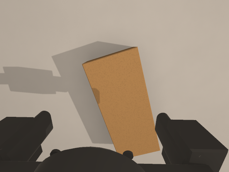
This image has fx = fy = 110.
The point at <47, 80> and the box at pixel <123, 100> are 117 mm apart.
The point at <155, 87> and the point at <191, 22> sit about 95 mm from each other.
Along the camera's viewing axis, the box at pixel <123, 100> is 145 mm out.
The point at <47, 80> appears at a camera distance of 167 mm.
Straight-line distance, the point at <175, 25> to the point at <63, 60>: 158 mm.
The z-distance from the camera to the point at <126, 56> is 127 mm.
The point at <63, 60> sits 158 mm from the camera.
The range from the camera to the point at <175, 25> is 145 mm.
